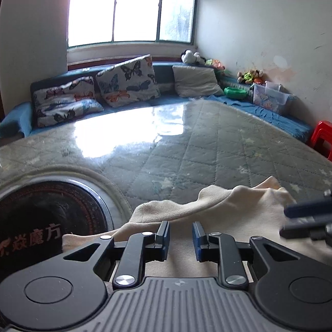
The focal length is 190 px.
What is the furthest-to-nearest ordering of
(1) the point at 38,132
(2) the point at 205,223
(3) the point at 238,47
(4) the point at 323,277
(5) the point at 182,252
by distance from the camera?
(3) the point at 238,47 → (1) the point at 38,132 → (2) the point at 205,223 → (5) the point at 182,252 → (4) the point at 323,277

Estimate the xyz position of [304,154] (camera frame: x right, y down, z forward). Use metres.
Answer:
(0.319, -0.034, 0.354)

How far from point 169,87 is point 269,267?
2.31m

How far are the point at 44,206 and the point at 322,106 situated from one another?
2.29 m

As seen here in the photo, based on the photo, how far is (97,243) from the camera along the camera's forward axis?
91 mm

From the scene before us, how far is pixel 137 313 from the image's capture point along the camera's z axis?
3.9 centimetres

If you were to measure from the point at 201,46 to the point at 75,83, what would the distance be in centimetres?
226.0

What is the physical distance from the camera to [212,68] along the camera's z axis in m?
2.23

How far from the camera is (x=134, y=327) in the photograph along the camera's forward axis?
0.04m

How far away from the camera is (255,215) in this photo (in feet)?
0.64

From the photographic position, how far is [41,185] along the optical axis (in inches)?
9.63

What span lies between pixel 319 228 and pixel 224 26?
10.203ft

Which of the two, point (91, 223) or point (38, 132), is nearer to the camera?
point (91, 223)

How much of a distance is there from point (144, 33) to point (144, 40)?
13.5 cm

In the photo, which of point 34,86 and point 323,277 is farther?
point 34,86

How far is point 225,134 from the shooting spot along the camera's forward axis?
1.330 feet

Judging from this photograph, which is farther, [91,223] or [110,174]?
[110,174]

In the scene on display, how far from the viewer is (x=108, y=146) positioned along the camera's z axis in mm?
342

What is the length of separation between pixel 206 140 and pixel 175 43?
10.252 feet

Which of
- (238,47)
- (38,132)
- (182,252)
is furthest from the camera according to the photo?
(238,47)

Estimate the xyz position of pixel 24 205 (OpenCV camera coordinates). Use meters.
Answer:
(-0.204, 0.051, 0.209)

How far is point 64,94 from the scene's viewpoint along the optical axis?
1510mm

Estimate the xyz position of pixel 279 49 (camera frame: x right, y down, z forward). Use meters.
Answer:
(1.312, -1.442, 1.649)
